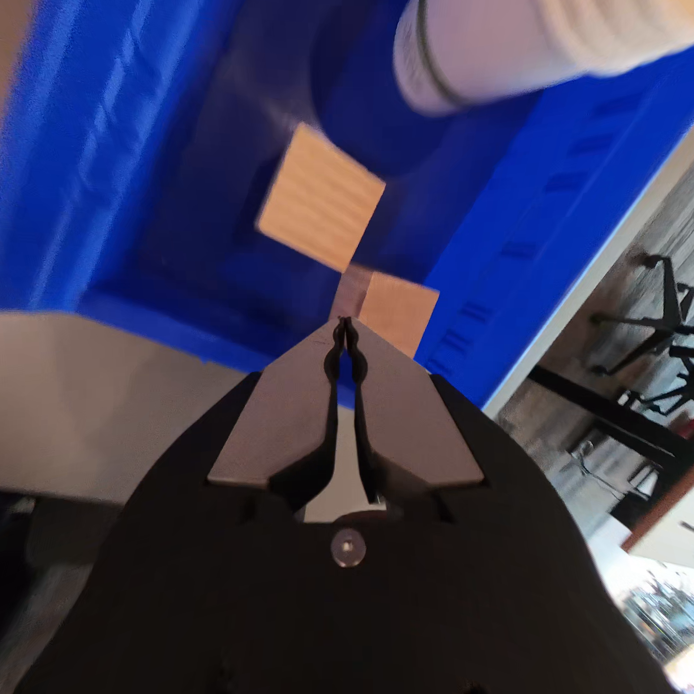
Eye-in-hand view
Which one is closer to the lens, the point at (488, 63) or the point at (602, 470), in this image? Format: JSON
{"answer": "point at (488, 63)"}
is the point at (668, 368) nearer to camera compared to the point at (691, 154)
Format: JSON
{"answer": false}
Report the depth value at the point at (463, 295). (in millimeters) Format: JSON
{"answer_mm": 208}
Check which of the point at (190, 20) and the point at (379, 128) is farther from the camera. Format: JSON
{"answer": "point at (379, 128)"}
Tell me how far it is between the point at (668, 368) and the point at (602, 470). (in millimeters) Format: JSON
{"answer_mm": 906}
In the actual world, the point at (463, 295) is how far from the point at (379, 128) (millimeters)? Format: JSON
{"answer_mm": 123}
